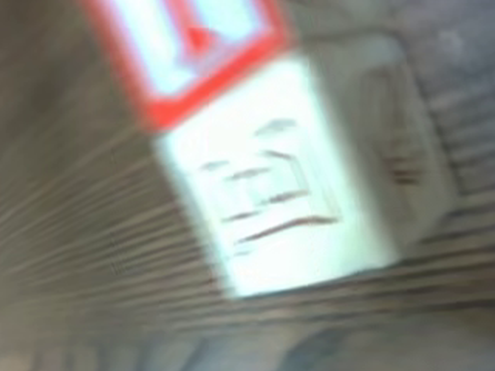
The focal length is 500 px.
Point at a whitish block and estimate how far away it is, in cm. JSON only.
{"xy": [307, 164], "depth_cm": 10.2}
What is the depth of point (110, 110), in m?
0.137
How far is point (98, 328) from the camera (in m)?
0.189
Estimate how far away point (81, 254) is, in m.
0.177
